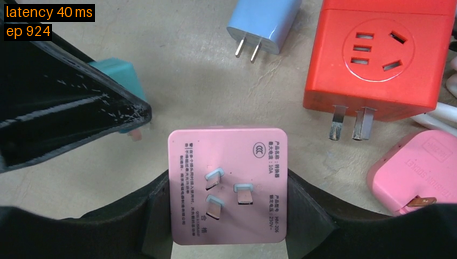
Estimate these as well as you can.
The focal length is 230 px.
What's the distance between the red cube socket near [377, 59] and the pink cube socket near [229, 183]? 0.092 m.
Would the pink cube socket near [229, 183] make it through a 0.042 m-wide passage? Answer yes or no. No.
